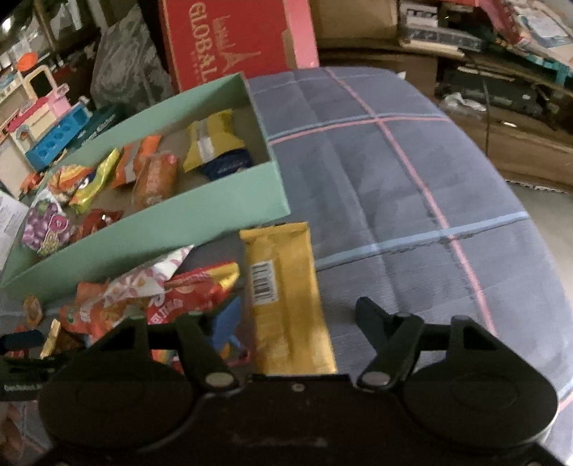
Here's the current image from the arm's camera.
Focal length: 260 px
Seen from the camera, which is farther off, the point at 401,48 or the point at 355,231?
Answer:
point at 401,48
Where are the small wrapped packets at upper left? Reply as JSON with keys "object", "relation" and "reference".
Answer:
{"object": "small wrapped packets", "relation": "in", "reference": "pale green box"}
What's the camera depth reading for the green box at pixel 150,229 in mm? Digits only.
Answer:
188
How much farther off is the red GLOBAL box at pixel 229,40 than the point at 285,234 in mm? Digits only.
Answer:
243
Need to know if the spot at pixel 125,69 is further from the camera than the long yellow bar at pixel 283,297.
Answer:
Yes
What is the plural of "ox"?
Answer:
Oxen
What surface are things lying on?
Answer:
A dark blue-grey plaid cloth
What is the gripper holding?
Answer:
Nothing can be seen held in it; its black jaws are open near a yellow-orange packet.
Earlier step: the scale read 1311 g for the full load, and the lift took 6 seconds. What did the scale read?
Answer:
1311 g
